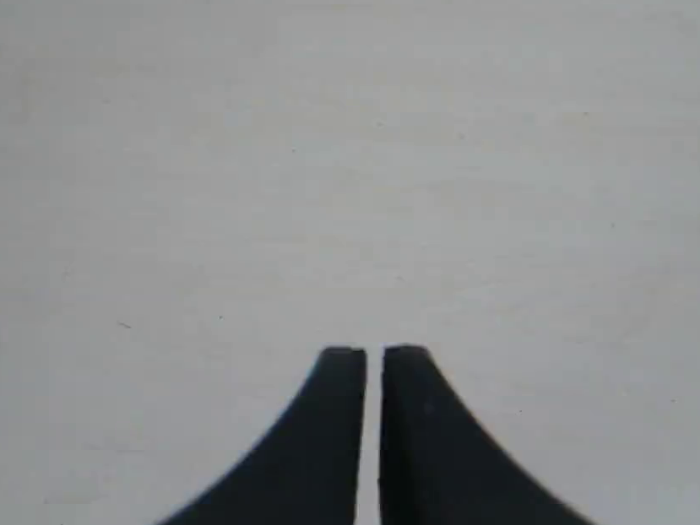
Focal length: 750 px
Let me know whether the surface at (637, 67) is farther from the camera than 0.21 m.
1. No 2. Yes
2
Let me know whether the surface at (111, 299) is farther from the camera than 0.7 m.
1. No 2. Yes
1
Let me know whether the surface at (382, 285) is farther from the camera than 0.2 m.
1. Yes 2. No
1
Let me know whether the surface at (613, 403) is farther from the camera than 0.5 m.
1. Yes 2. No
2
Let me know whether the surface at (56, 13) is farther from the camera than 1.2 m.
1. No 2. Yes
1
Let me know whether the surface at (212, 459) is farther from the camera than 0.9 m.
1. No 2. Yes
1
